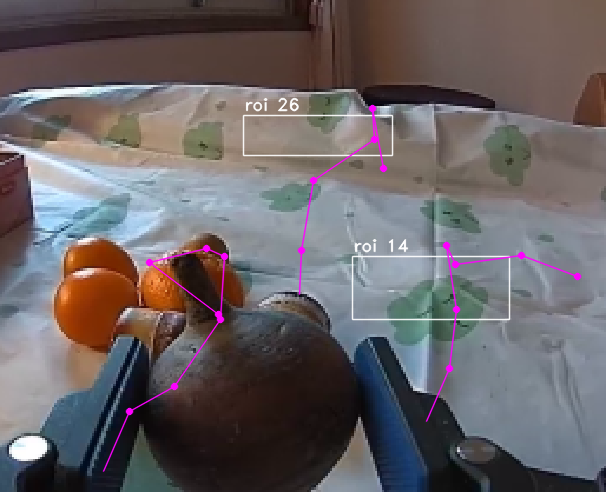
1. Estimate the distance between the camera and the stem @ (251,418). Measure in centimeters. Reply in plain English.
Close to 9.2 cm.
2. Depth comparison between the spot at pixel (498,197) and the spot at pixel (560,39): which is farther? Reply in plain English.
The farther one is the spot at pixel (560,39).
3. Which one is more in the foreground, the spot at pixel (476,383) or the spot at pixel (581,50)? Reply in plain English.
The spot at pixel (476,383) is closer.
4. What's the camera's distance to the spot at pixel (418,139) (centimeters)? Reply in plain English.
Close to 44.6 cm.
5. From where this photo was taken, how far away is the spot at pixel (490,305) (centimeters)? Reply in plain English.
25.5 cm or so.
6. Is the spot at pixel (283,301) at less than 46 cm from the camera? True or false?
true
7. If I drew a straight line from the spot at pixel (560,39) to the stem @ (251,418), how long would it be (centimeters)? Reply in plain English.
Approximately 251.2 cm.
